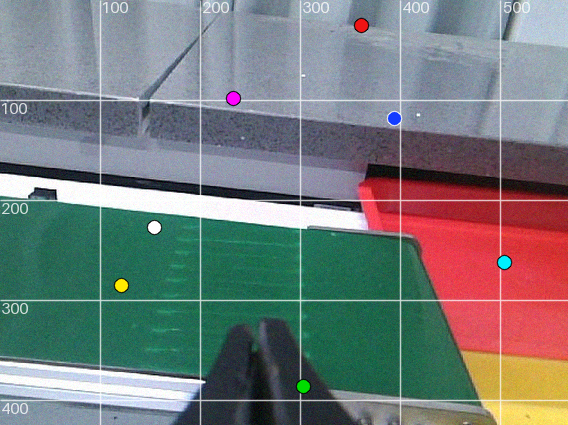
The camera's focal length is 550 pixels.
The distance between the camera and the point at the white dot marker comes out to 35.0 centimeters.
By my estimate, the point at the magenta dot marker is 53.3 centimeters from the camera.
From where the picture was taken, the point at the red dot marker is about 99.5 centimeters away.
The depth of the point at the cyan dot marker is 49.7 centimeters.
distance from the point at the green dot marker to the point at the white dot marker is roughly 27.7 centimeters
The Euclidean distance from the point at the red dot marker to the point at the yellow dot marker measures 82.5 centimeters.
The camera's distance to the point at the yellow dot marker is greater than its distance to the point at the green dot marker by 20.6 centimeters.
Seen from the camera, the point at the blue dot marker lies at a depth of 52.7 centimeters.
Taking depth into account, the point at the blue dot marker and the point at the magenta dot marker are 15.5 centimeters apart.
